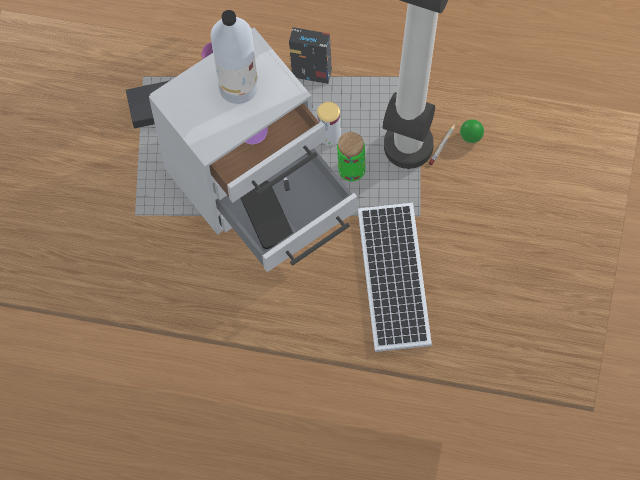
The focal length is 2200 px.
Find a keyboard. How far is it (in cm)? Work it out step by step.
Position in the image: (394, 277)
Opposite edges: (366, 280), (421, 273)
Apparent span = √((421 - 366)² + (280 - 273)²) = 55 px
Actual span ≈ 12.9 cm
Distance = focal length × actual span / apparent span = 2200 × 12.9 / 55 = 516.0 cm
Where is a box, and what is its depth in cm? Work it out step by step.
Position in the image: (310, 55)
Opposite edges: (290, 51), (330, 59)
Apparent span = √((330 - 290)² + (59 - 51)²) = 41 px
Actual span ≈ 9.7 cm
Distance = focal length × actual span / apparent span = 2200 × 9.7 / 41 = 520.5 cm
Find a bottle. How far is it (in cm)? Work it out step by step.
Position in the image: (234, 58)
Opposite edges: (214, 60), (254, 53)
Apparent span = √((254 - 214)² + (60 - 53)²) = 41 px
Actual span ≈ 8.8 cm
Distance = focal length × actual span / apparent span = 2200 × 8.8 / 41 = 472.2 cm
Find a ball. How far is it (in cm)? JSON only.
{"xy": [472, 131], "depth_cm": 516.2}
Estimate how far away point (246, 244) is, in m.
5.004
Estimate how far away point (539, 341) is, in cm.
499.7
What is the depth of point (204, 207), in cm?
507.2
